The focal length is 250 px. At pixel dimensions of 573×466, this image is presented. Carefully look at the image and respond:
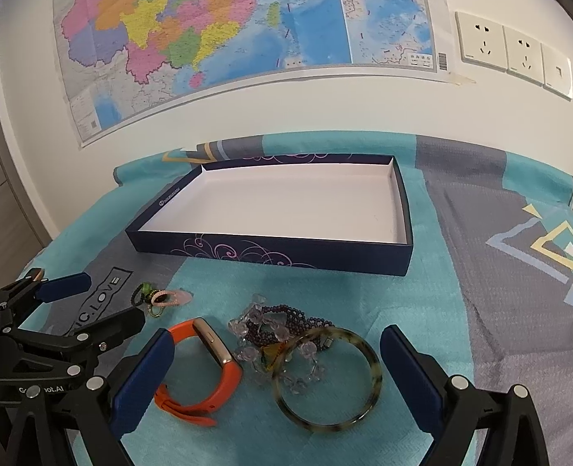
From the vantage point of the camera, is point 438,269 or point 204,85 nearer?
point 438,269

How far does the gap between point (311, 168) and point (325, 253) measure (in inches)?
7.32

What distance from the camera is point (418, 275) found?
0.182 m

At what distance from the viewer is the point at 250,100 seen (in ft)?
1.314

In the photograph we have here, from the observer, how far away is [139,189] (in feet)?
1.545

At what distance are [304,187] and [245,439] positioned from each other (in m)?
0.280

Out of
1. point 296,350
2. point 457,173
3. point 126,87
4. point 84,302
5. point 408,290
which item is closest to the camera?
point 296,350

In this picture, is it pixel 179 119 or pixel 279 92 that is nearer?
pixel 279 92

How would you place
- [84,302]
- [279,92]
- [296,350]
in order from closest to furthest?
[296,350]
[84,302]
[279,92]

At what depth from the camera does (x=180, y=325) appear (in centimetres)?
15.4

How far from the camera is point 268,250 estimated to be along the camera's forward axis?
0.677 ft

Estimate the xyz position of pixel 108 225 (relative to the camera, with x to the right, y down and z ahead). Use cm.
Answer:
(-30.5, -2.2, 35.9)

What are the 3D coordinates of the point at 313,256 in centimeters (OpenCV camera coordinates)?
(2.1, 1.8, 19.7)

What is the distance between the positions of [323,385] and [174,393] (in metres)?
0.097

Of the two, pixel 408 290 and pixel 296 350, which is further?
pixel 408 290

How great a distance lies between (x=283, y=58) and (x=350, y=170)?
0.219 meters

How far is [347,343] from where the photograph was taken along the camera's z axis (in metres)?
0.147

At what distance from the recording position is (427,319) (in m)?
0.148

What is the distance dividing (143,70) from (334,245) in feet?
1.768

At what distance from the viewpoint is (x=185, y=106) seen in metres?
0.434

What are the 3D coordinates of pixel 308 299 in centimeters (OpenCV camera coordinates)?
(1.6, 4.8, 18.2)

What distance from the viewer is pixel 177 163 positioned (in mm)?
489

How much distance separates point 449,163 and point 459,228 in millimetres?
178
